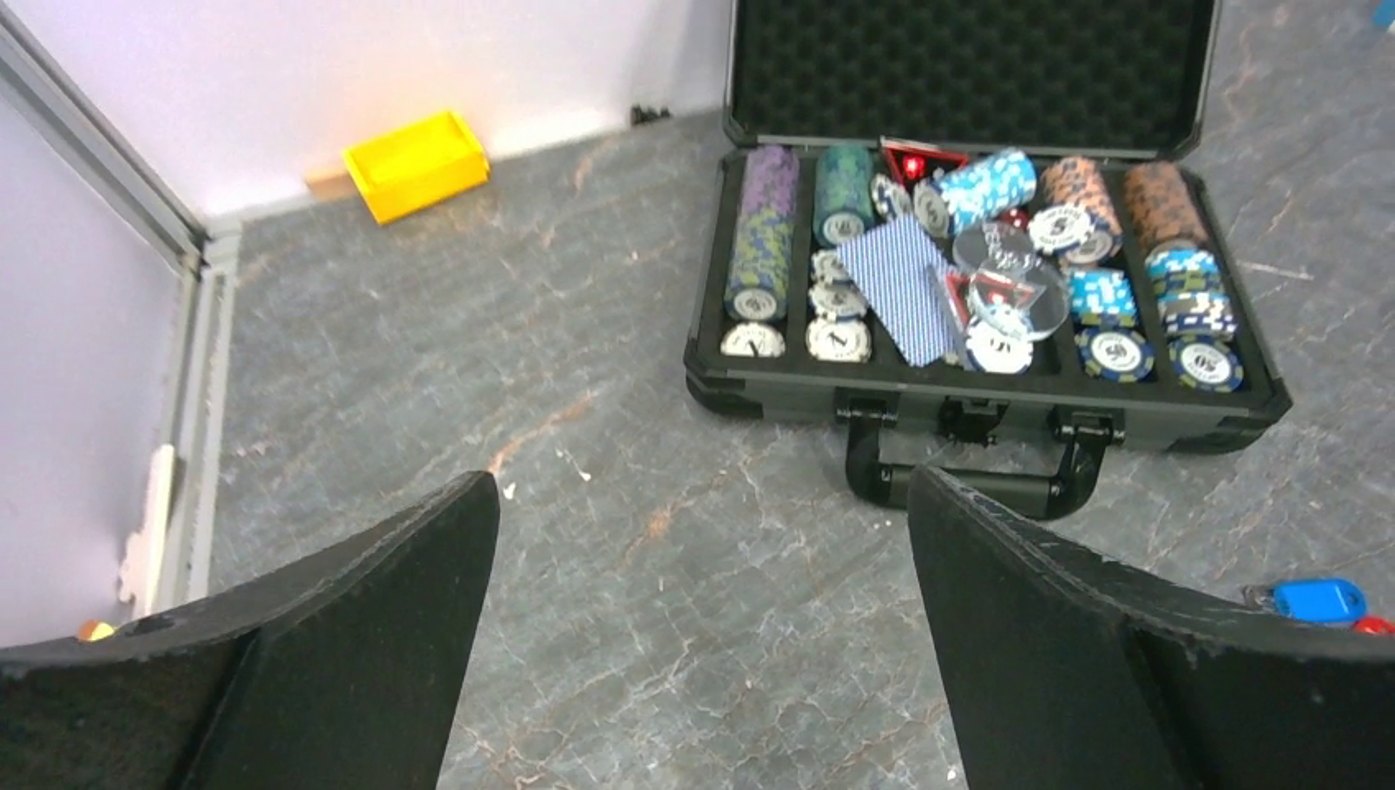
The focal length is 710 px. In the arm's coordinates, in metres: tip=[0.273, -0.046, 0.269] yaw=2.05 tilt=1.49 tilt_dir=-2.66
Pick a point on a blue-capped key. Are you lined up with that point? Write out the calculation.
Blue-capped key: pixel (1310, 599)
Spot straight below the gripper: (740, 723)
Gap right in the picture ≈ 0.303 m
Gap up in the picture ≈ 0.052 m
Picture right, in the arm's axes = (cos(yaw), sin(yaw)) = (cos(2.05), sin(2.05)) = (-0.461, 0.887)
Picture up, in the arm's axes = (-sin(yaw), cos(yaw)) = (-0.887, -0.461)
Move = gap right * picture right + gap up * picture up = 0.303 * (-0.461, 0.887) + 0.052 * (-0.887, -0.461) = (-0.186, 0.245) m
Target = tip + move = (0.273, -0.046) + (-0.186, 0.245) = (0.087, 0.199) m
Distance to move = sqrt((-0.186)^2 + 0.245^2) = 0.308 m
Lined up (within 0.02 m)? 0.308 >= 0.02, so no
